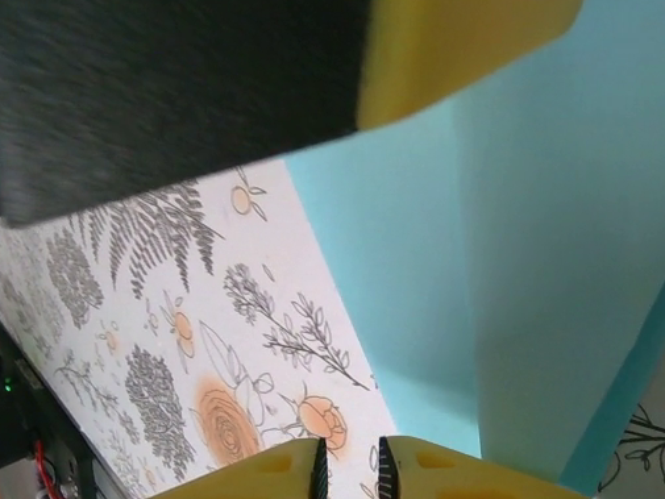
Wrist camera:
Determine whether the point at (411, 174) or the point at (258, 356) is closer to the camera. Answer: the point at (411, 174)
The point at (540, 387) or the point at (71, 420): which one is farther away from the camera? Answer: the point at (71, 420)
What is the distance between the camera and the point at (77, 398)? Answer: 0.318 m
